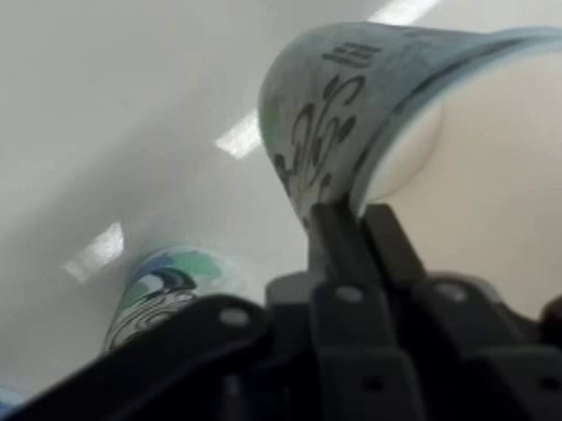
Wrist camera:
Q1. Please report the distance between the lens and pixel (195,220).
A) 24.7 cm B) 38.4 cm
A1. B) 38.4 cm

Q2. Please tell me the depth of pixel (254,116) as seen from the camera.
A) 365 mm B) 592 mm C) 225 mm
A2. A) 365 mm

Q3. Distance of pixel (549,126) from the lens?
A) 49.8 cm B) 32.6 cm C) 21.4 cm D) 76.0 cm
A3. C) 21.4 cm

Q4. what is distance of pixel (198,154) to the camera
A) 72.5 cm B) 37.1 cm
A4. B) 37.1 cm

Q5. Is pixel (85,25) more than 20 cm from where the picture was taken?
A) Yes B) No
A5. A) Yes

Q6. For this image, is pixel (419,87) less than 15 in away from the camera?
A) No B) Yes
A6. B) Yes

